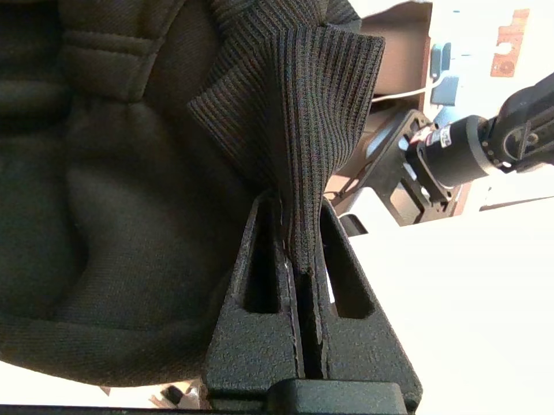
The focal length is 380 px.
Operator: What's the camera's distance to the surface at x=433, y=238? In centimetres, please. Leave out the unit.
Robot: 29.0
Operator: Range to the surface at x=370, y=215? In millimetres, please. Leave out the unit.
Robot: 447
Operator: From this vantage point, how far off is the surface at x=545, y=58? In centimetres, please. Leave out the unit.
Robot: 142.9
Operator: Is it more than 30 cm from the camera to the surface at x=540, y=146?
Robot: yes
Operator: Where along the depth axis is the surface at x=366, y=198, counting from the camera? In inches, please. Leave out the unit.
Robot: 17.7
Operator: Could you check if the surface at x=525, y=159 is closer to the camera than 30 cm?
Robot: no
